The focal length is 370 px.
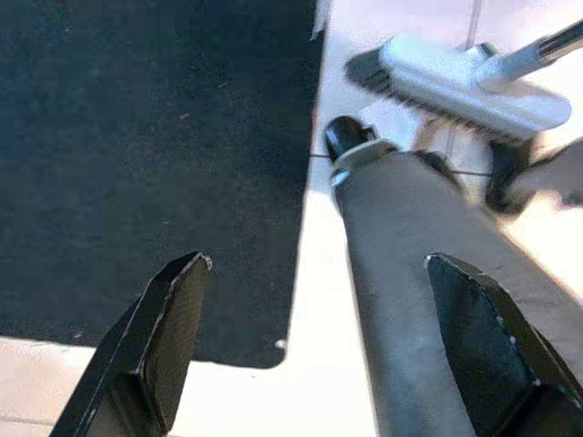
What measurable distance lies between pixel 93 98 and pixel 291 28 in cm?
33.1

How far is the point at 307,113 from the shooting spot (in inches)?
23.56

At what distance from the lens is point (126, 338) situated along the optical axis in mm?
70

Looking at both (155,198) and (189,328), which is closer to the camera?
(189,328)

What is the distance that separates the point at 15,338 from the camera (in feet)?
2.13

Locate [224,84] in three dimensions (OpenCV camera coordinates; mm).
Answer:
(-110, -204, 585)

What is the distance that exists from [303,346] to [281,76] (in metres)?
0.47

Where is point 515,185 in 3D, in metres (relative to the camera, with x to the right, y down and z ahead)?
(0.340, -0.043, 0.569)

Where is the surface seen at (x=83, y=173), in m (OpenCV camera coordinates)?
(-0.343, -0.065, 0.600)

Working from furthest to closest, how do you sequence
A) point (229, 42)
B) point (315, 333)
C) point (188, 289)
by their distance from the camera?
point (315, 333)
point (229, 42)
point (188, 289)

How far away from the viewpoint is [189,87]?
0.58 metres

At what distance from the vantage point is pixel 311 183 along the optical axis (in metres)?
0.61

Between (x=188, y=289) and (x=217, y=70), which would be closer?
(x=188, y=289)

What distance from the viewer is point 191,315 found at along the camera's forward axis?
0.10 metres

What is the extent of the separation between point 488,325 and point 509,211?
0.63 meters

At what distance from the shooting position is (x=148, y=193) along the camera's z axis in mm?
607

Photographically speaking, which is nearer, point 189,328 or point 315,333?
point 189,328

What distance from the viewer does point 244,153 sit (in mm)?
603

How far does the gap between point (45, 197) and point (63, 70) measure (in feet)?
0.67

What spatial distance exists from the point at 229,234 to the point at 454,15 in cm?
50.4

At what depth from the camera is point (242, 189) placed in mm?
613

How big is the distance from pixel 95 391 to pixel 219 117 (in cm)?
56.8

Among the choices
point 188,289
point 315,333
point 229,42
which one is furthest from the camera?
point 315,333
